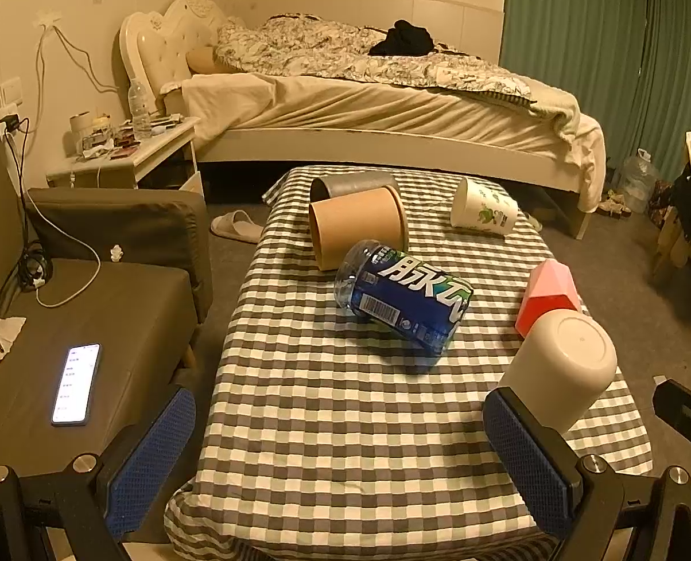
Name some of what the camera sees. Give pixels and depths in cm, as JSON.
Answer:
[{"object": "bed", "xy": [380, 109], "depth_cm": 120.1}, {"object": "lit phone", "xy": [77, 382], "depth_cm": 43.4}, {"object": "grey sofa", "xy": [65, 310], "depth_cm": 55.9}, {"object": "blue drink bottle", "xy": [403, 295], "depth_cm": 27.1}]

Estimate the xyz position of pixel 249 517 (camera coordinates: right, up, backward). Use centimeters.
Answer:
(-6.0, -14.9, -18.0)

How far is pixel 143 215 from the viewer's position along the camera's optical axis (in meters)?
0.657

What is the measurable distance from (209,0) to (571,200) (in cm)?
230.7

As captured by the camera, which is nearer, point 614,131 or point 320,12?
point 320,12

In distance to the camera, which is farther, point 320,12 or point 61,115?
point 320,12

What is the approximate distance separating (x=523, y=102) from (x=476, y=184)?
3.351 feet

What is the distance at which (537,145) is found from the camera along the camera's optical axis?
1.222 m

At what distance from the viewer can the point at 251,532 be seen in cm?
17.3

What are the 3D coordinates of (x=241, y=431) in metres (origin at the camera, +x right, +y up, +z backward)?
(-0.074, -0.107, -0.229)

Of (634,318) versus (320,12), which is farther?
(320,12)

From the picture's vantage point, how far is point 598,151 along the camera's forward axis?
3.873 feet

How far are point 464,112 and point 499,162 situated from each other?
24.7cm

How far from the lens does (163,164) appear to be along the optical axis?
1195 millimetres

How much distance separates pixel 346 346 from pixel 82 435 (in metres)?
0.429

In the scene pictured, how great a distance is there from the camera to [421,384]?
0.271m

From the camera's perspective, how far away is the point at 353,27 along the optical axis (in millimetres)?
1597

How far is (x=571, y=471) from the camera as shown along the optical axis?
2.40 inches
